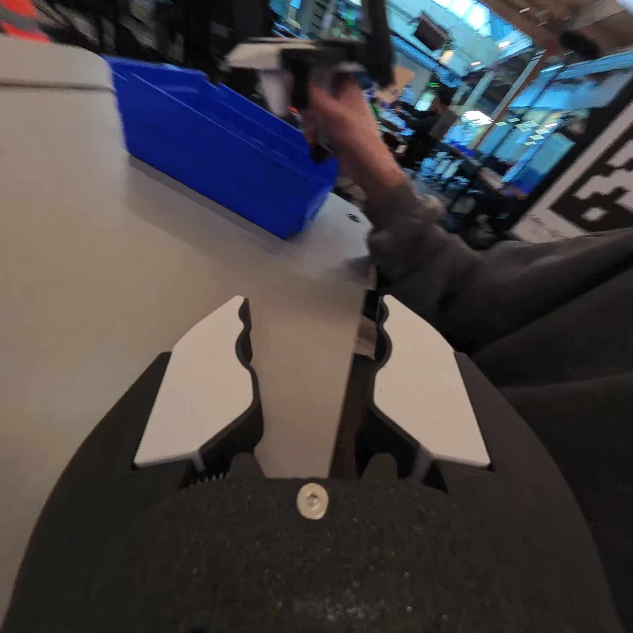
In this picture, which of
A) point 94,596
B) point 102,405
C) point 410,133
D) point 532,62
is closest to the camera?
point 94,596

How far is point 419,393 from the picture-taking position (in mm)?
75

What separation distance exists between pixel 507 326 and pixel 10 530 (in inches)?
17.52

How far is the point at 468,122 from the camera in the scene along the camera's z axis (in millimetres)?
4893

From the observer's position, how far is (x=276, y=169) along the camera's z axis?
0.341m

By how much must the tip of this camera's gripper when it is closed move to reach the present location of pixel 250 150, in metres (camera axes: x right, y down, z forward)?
(-0.082, -0.200, 0.191)

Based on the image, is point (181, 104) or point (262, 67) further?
point (181, 104)

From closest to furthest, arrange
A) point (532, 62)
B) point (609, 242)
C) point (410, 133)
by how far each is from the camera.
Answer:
point (609, 242) → point (410, 133) → point (532, 62)

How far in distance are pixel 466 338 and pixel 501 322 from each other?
49 mm

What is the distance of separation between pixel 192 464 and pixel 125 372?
182 millimetres

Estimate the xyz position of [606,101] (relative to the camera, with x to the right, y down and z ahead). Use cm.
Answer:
(412.1, -306.2, 377.4)

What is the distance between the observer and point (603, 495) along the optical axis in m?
0.180

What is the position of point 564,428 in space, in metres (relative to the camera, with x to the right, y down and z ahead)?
(0.201, 0.091, 0.216)

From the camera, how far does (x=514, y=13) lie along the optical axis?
13.784 ft

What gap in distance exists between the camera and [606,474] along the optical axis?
0.602 ft

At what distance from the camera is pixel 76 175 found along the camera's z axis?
1.036 feet

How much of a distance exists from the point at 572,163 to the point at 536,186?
0.058 m

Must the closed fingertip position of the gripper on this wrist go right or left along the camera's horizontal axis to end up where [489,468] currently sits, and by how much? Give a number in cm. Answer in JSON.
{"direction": "right", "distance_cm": 3.9}

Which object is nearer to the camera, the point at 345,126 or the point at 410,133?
the point at 345,126

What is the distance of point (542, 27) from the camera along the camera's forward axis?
13.684 feet

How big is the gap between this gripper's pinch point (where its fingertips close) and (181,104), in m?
0.346

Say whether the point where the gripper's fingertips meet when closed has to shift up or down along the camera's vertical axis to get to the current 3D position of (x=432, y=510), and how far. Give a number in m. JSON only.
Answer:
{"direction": "down", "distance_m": 0.044}

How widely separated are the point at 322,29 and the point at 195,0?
3464mm

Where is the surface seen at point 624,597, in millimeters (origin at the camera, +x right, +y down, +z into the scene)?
(179, 164, 154)

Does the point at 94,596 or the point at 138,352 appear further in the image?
the point at 138,352

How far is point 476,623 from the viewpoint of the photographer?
3.7 centimetres

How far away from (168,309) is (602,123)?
726 mm
